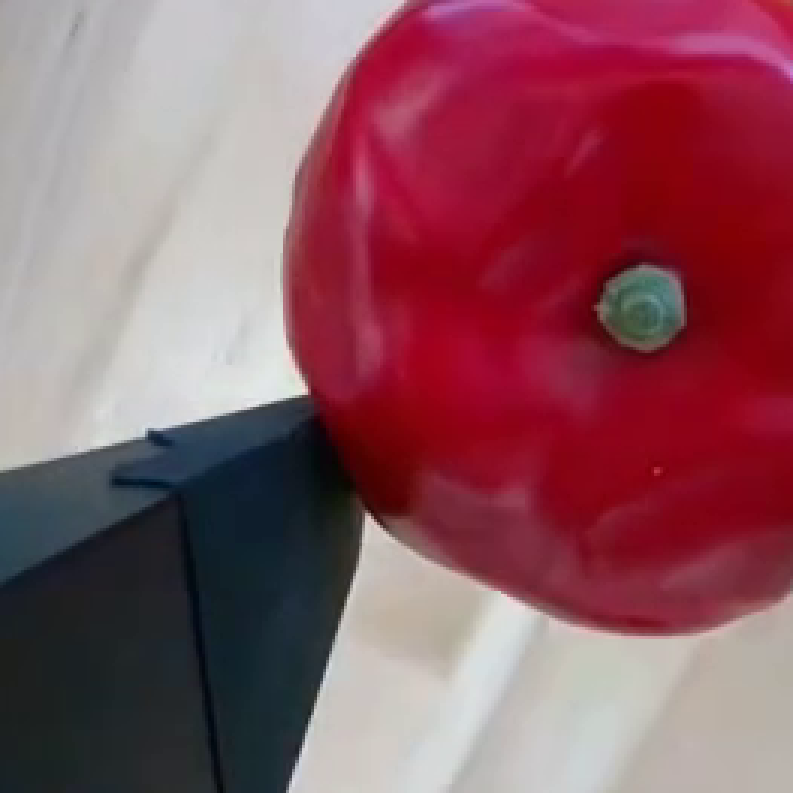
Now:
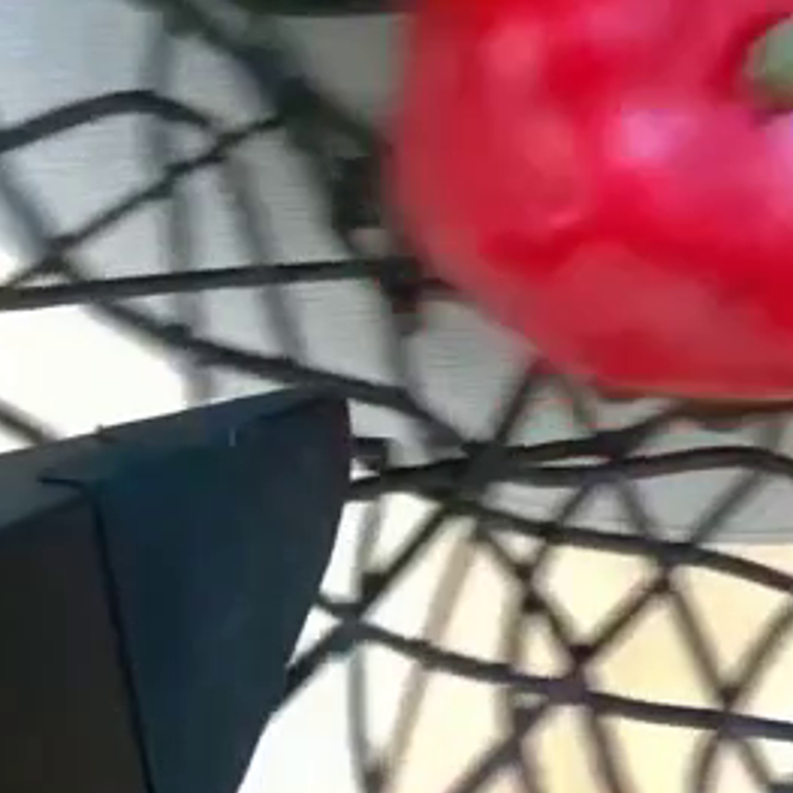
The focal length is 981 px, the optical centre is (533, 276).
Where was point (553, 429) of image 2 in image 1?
out of view
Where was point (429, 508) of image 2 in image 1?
out of view
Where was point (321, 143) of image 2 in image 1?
out of view
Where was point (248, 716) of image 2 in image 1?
on the gripper
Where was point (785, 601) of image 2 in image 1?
out of view
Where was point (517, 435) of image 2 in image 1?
out of view
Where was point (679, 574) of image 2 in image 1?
out of view
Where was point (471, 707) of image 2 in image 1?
out of view
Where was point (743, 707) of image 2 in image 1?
out of view
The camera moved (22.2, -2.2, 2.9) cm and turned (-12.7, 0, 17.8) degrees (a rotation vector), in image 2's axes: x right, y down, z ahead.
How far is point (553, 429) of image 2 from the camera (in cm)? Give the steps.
Match in image 1: out of view, so can't triangulate
Depth ≈ 17.3 cm
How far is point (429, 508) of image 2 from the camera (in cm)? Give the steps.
Match in image 1: out of view, so can't triangulate
Depth ≈ 17.1 cm
